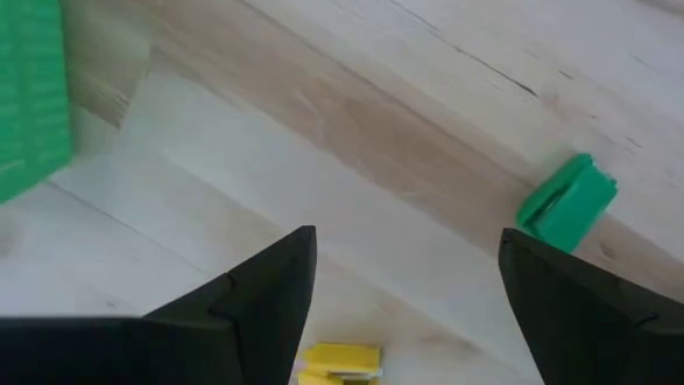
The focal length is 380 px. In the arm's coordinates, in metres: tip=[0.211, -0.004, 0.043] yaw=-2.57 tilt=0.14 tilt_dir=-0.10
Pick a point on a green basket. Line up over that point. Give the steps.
Green basket: pixel (35, 106)
Spot straight below the gripper: (413, 186)
Gap right in the picture ≈ -0.147 m
Gap up in the picture ≈ 0.034 m
Picture right, in the arm's axes = (cos(yaw), sin(yaw)) = (cos(-2.57), sin(-2.57)) = (-0.841, -0.541)
Picture up, in the arm's axes = (-sin(yaw), cos(yaw)) = (0.541, -0.841)
Move = gap right × picture right + gap up × picture up = -0.147 × (-0.841, -0.541) + 0.034 × (0.541, -0.841) = (0.142, 0.051) m
Goal = tip + move = (0.211, -0.004) + (0.142, 0.051) = (0.353, 0.047) m
Distance to move = √(0.142² + 0.051²) = 0.151 m
Already lined up (within 0.02 m)? 0.151 ≥ 0.02, so no
